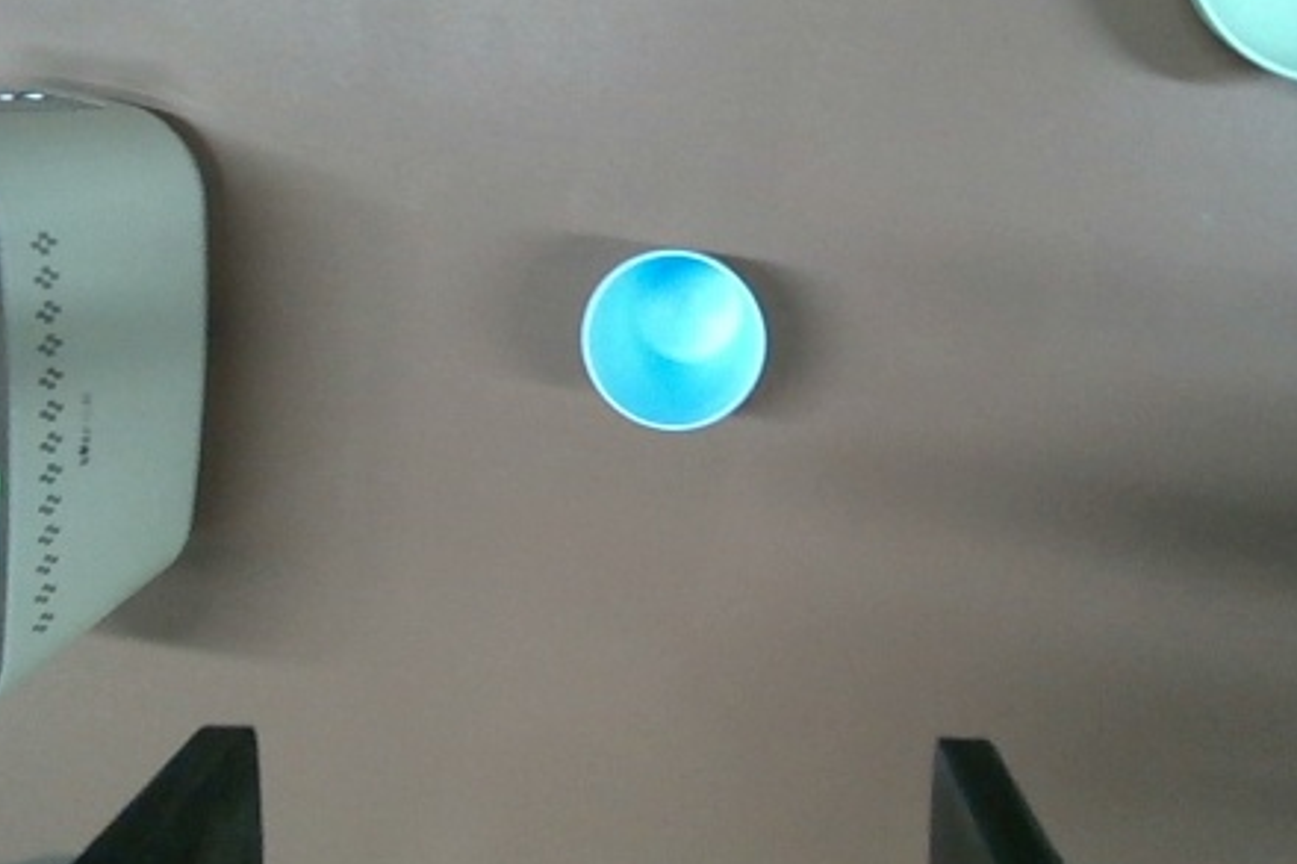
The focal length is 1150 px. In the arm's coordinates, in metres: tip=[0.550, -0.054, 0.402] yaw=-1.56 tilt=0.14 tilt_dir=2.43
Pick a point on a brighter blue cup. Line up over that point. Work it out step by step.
Brighter blue cup: pixel (673, 337)
Spot straight below the gripper: (722, 339)
Offset right in the picture ≈ -0.025 m
Offset up in the picture ≈ 0.000 m
Picture right, in the arm's axes = (cos(yaw), sin(yaw)) = (cos(-1.56), sin(-1.56)) = (0.011, -1.000)
Picture up, in the arm's axes = (-sin(yaw), cos(yaw)) = (1.000, 0.011)
Move = offset right × picture right + offset up × picture up = -0.025 × (0.011, -1.000) + 0.000 × (1.000, 0.011) = (0.000, 0.025) m
Goal = tip + move = (0.550, -0.054) + (0.000, 0.025) = (0.550, -0.029) m
Length of the move = √(0.000² + 0.025²) = 0.025 m
Already lined up (within 0.02 m)? 0.025 ≥ 0.02, so no
